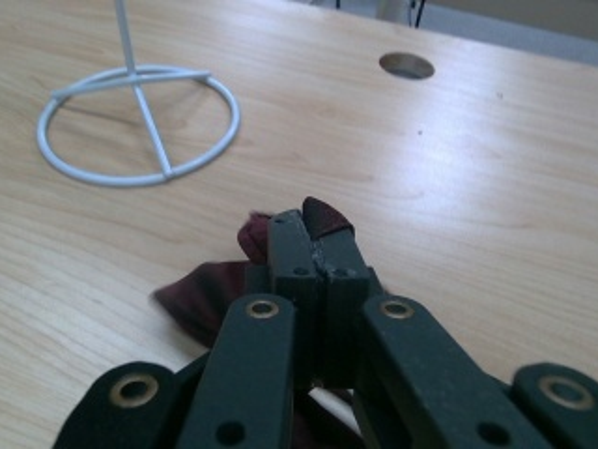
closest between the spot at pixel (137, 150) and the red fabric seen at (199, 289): The red fabric seen at (199, 289).
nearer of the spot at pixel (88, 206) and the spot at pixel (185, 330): The spot at pixel (185, 330).
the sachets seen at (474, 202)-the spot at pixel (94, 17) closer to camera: Not in frame.
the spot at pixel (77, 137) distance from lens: 26 cm.
